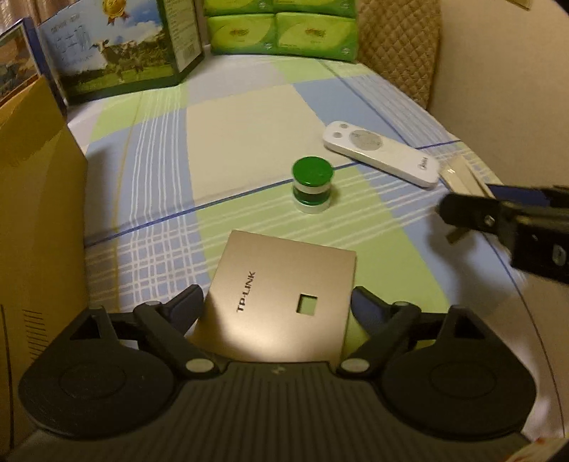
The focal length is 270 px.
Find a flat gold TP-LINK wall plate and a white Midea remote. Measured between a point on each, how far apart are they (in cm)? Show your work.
Flat gold TP-LINK wall plate: pixel (281, 302), depth ≈ 14.8 cm
White Midea remote: pixel (381, 153), depth ≈ 21.7 cm
Gap across the image ≈ 14.0 cm
Depth gap = 21.7 - 14.8 = 6.9 cm
Distance = √(gap across the image² + depth gap²) = √(14.0² + 6.9²) = 15.6 cm
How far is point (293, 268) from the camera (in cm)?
16.0
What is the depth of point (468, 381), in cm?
4.3
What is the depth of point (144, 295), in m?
0.165
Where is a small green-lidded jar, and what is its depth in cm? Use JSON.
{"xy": [312, 185], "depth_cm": 18.0}
